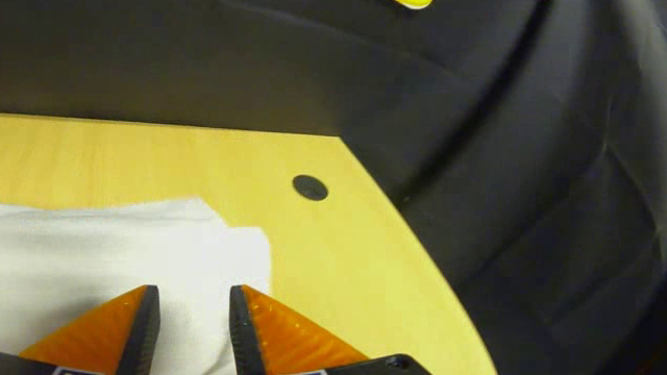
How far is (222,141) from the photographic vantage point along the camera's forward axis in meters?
0.446

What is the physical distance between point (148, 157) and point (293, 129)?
9.08 inches

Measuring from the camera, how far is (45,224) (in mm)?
205

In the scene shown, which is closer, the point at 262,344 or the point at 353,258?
the point at 262,344

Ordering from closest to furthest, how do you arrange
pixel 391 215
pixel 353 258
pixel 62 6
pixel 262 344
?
pixel 262 344, pixel 62 6, pixel 353 258, pixel 391 215

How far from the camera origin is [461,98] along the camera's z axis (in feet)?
1.835

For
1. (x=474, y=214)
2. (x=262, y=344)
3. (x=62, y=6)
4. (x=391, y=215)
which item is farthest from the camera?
(x=474, y=214)

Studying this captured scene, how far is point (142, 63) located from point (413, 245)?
441 mm

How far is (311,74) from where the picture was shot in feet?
1.308

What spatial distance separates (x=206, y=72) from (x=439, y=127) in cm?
45.8

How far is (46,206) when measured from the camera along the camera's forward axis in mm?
237

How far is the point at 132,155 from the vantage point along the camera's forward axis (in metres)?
0.344

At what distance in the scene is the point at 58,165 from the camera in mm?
277

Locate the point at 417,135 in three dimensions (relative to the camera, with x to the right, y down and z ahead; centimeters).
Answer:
(16.8, -10.4, 63.2)

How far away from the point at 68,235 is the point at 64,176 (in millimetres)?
112

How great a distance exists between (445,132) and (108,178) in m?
0.576

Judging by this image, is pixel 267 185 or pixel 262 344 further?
pixel 267 185

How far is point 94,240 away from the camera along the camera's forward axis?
0.737 feet

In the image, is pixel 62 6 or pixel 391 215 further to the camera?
pixel 391 215

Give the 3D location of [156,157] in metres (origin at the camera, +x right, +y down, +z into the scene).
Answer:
(-0.213, -0.039, 0.362)

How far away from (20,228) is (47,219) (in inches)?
1.15

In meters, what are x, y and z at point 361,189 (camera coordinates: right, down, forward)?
(0.043, 0.003, 0.511)

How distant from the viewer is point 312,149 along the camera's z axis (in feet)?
1.746
